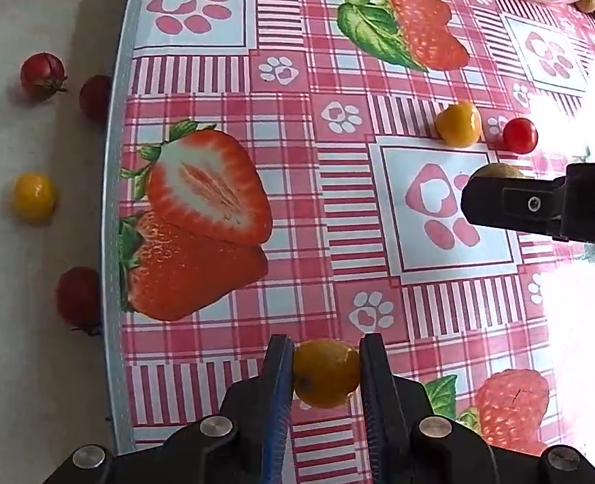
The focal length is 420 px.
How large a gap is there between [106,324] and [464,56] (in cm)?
24.0

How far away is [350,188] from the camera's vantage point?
18.7 centimetres

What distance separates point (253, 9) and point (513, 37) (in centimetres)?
18.3

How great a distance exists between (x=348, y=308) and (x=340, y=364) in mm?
60

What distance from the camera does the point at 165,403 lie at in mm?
148

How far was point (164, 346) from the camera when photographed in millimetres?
154

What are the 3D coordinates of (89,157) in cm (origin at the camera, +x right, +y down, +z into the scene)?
(-9.2, -3.6, 16.5)

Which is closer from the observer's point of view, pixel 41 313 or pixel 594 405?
pixel 41 313

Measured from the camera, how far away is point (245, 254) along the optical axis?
0.170 m

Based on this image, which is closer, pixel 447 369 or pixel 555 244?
pixel 447 369

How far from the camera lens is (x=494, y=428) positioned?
16.6 centimetres

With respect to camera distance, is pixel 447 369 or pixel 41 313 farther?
pixel 447 369

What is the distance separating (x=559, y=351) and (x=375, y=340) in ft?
0.452

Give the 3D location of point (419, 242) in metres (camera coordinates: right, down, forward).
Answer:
(0.055, 0.000, 0.185)

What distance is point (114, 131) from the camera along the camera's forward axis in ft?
0.490

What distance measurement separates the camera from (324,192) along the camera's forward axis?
0.605ft

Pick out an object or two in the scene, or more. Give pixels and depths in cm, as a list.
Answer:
- small orange kumquat [326,376]: 11.2 cm
- white tray [67,154]: 16.4 cm

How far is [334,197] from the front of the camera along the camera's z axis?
18.5cm
